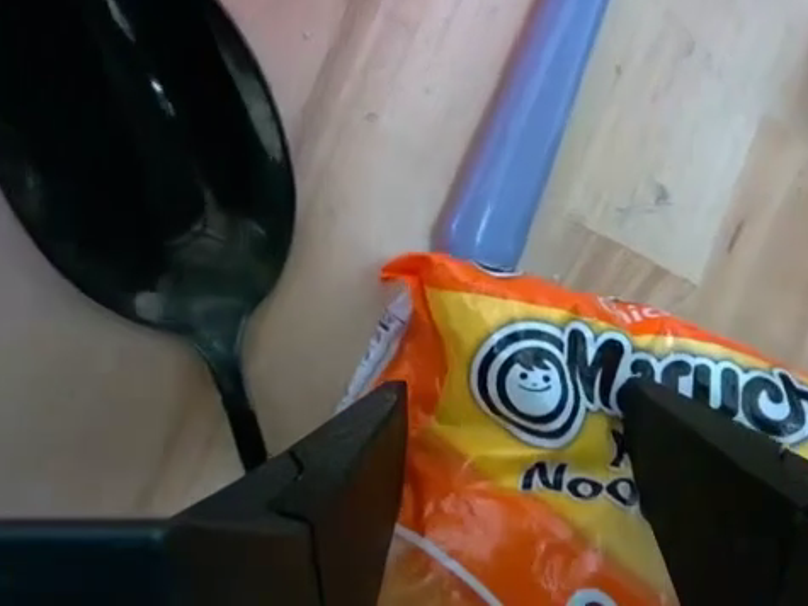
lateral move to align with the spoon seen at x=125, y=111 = left 0.069 m
